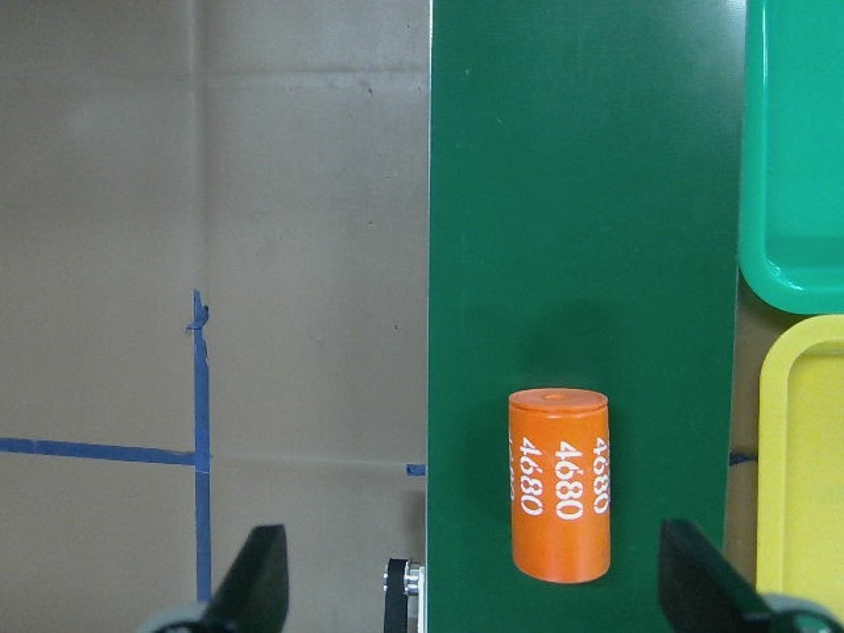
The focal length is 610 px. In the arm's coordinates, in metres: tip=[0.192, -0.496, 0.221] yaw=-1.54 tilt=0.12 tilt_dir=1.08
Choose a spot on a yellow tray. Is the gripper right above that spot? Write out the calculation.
Yellow tray: pixel (801, 383)
Where the gripper would land: (481, 422)
Gap right in the picture ≈ 0.184 m
Gap up in the picture ≈ 0.011 m
Picture right, in the arm's axes = (cos(yaw), sin(yaw)) = (cos(-1.54), sin(-1.54)) = (0.031, -1.000)
Picture up, in the arm's axes = (-sin(yaw), cos(yaw)) = (1.000, 0.031)
Move = gap right × picture right + gap up × picture up = 0.184 × (0.031, -1.000) + 0.011 × (1.000, 0.031) = (0.017, -0.184) m
Goal = tip + move = (0.192, -0.496) + (0.017, -0.184) = (0.209, -0.680) m
Distance to move = √(0.017² + (-0.184)²) = 0.185 m
Lined up (within 0.02 m)? 0.185 ≥ 0.02, so no
